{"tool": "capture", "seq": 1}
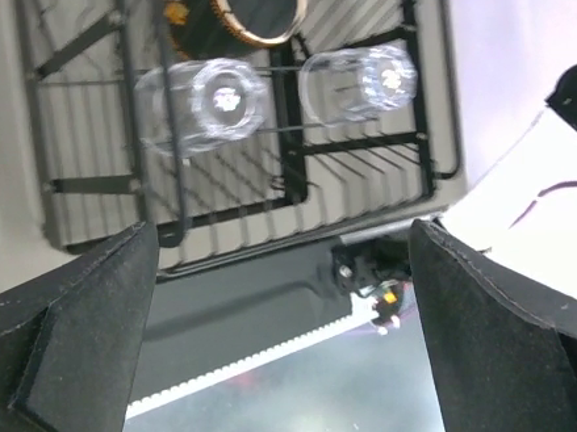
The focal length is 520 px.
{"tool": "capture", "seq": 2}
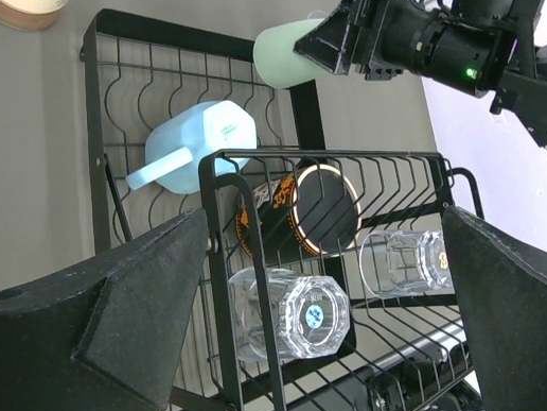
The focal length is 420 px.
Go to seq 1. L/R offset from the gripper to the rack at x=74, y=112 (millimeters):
left 200
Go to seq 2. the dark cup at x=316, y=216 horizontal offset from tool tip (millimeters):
left 8
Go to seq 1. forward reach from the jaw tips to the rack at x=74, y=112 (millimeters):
272
